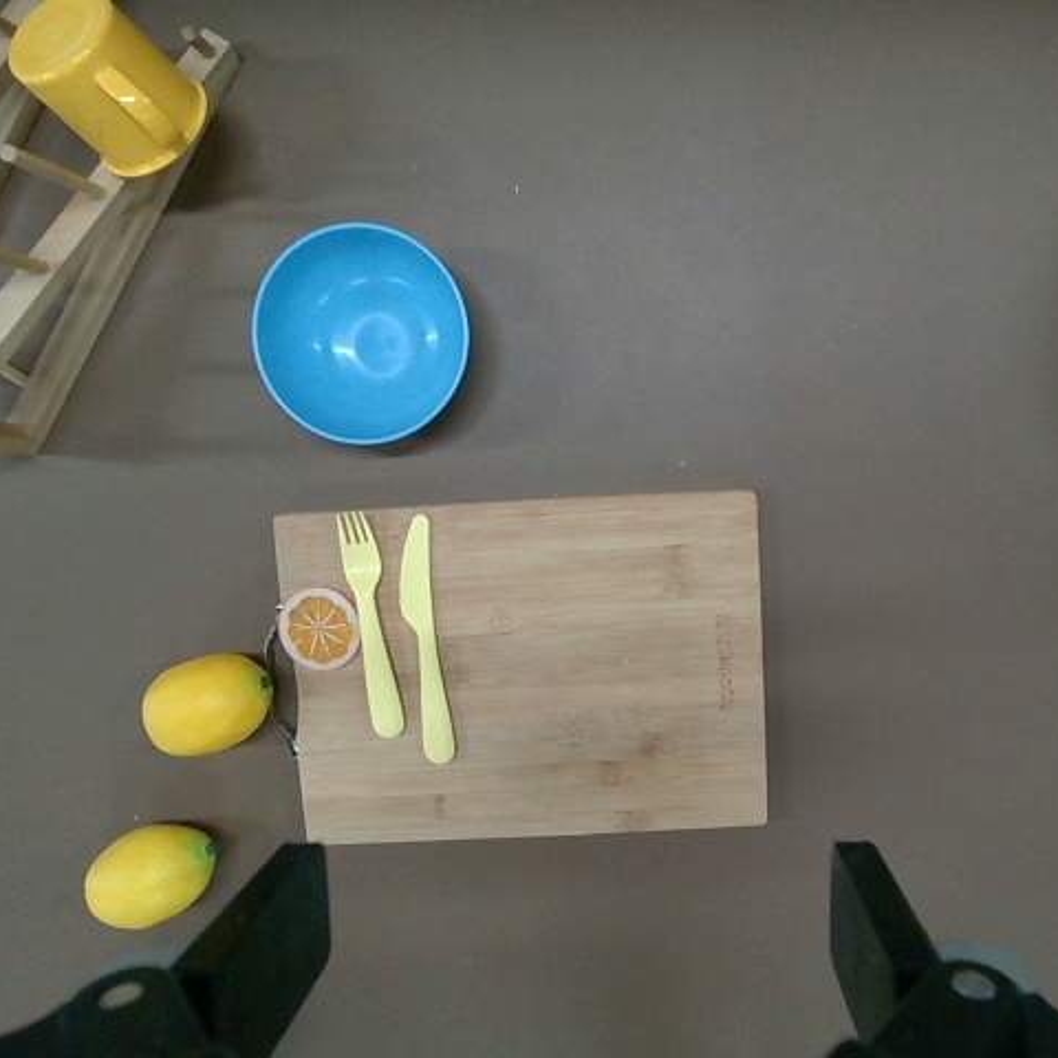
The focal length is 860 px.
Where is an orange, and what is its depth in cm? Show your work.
Pixel: (316, 616)
Endpoints: (318, 587), (318, 668)
Size in pixels = 668 - 587 = 81 px
Real size ~ 5.6 cm
Distance = focal length * real size / size in pixels = 860 * 5.6 / 81 = 59.5 cm
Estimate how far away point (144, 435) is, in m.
0.582
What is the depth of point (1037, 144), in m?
0.563
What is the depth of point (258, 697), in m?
0.566
